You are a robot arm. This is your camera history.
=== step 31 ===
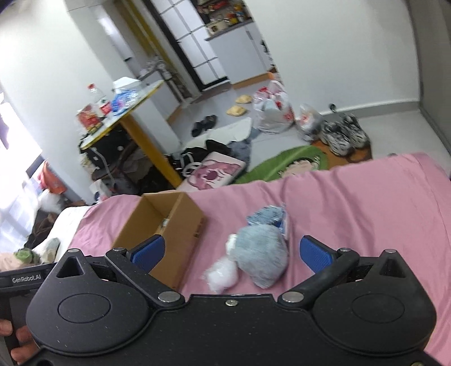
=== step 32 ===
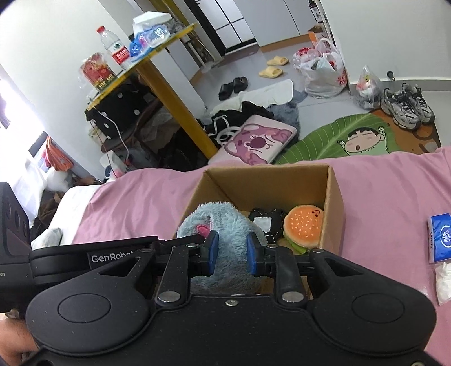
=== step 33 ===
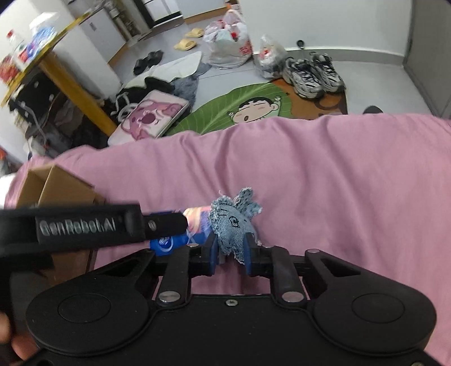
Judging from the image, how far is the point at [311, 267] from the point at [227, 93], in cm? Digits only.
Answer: 104
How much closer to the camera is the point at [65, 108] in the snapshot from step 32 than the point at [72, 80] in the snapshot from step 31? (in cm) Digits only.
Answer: 16
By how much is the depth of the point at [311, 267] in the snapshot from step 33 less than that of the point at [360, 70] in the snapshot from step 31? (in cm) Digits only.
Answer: 85
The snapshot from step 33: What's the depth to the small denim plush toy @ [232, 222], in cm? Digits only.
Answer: 14
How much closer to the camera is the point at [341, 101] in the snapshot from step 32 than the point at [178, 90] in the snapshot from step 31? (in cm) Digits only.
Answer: 187
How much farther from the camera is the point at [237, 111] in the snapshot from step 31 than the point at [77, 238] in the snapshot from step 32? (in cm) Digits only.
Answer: 129
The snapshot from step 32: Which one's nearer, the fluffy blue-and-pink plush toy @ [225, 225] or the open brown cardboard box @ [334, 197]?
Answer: fluffy blue-and-pink plush toy
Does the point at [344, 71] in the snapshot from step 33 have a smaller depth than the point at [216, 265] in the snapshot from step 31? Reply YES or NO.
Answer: NO
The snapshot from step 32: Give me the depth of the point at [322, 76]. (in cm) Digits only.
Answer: 96
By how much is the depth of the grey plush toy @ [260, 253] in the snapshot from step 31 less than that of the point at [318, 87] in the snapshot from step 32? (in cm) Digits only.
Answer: 76
